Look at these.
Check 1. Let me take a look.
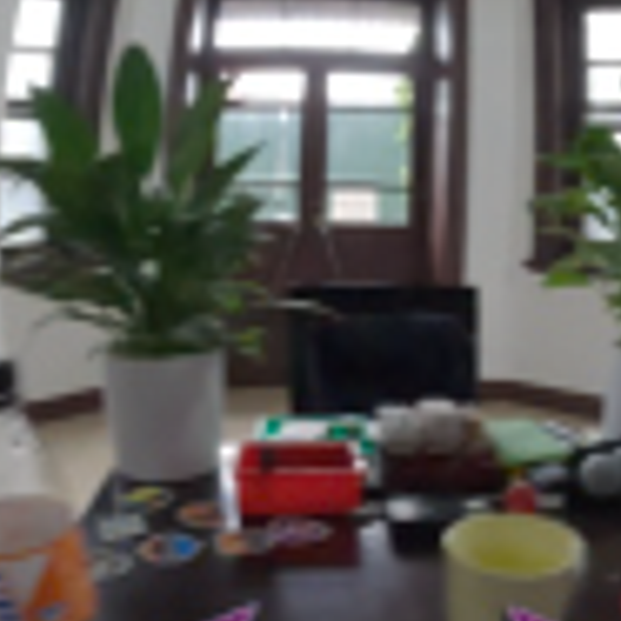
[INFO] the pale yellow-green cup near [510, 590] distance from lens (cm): 30
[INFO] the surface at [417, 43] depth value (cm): 374
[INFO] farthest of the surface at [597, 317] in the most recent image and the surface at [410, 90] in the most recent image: surface at [410, 90] in the most recent image
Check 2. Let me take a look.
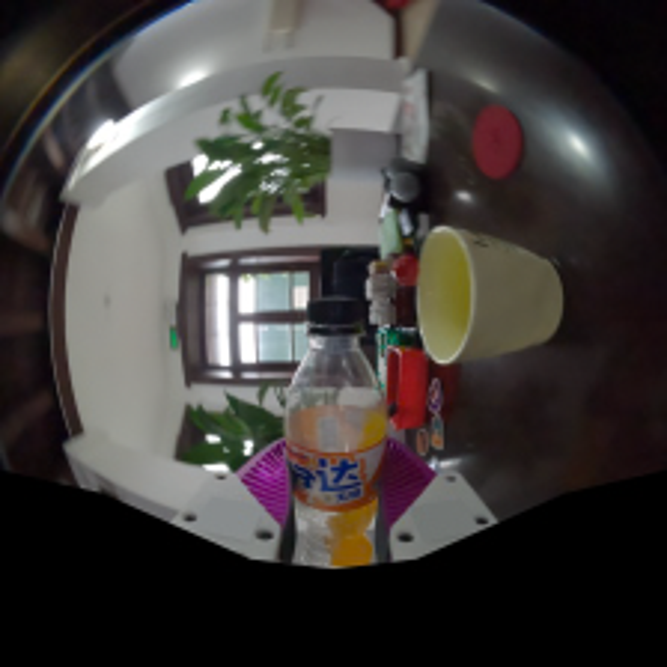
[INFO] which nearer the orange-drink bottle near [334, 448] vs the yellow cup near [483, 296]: orange-drink bottle
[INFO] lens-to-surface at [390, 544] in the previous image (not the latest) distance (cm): 52
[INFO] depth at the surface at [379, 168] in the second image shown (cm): 55
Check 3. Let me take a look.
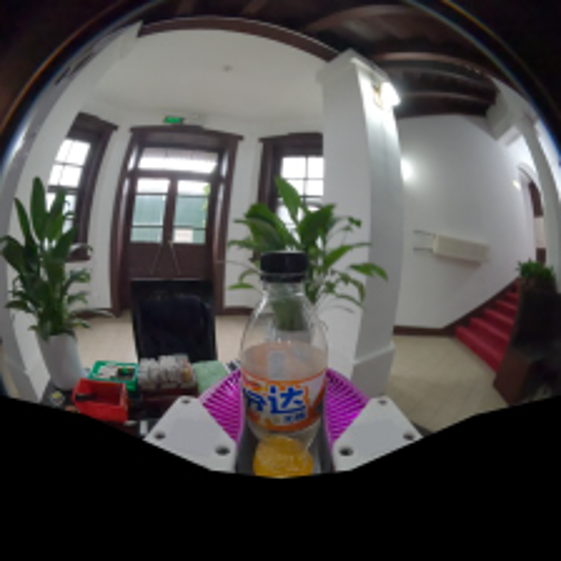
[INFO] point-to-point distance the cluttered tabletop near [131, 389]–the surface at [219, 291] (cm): 304
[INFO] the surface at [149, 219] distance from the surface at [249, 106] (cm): 241
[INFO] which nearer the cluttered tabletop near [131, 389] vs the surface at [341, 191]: cluttered tabletop near [131, 389]
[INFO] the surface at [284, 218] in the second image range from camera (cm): 334
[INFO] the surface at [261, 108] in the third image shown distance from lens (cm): 260
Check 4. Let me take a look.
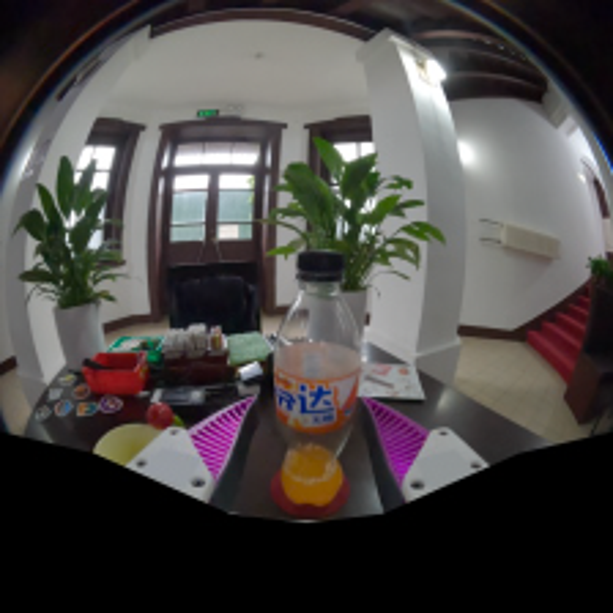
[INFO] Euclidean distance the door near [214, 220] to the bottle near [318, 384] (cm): 374
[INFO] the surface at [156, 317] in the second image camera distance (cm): 307
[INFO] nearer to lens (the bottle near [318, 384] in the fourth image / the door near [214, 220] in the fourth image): bottle
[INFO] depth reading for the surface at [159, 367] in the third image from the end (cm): 310
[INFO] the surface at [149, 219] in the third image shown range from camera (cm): 301
